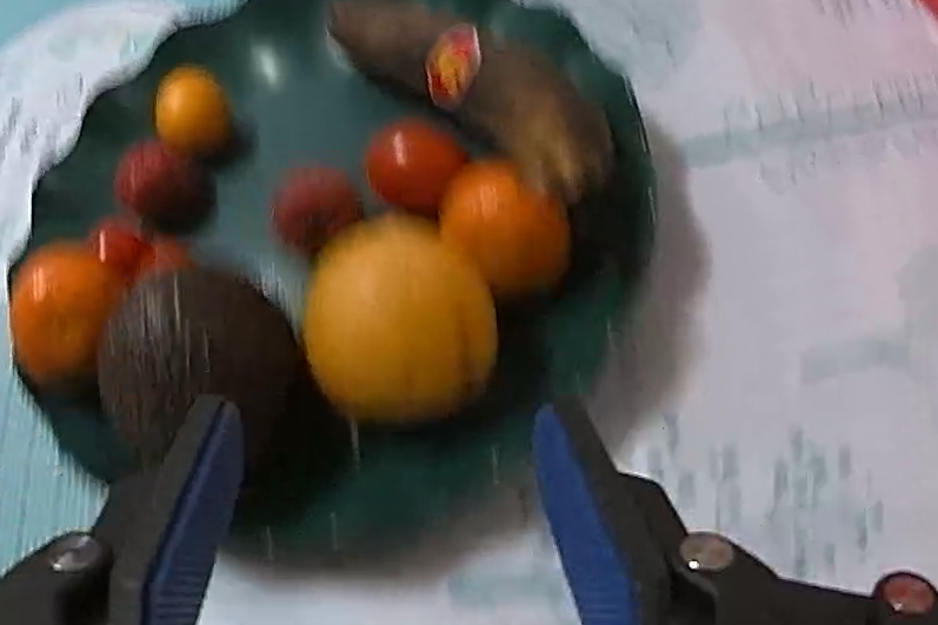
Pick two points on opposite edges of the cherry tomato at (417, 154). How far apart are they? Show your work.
Real size: about 2.9 cm
Opposite edges: (388, 201), (435, 126)
Size in the image = sqrt((435 - 388)^2 + (201 - 126)^2) = 89 px
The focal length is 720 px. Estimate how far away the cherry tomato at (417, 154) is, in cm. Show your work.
Depth = focal length * real size / size in the image = 720 * 2.9 / 89 = 23.5 cm
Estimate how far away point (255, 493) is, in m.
0.202
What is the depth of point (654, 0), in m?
0.295
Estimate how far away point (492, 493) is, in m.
0.201
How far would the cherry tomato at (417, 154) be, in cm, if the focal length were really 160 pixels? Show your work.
Depth = focal length * real size / size in the image = 160 * 2.9 / 89 = 5.2 cm
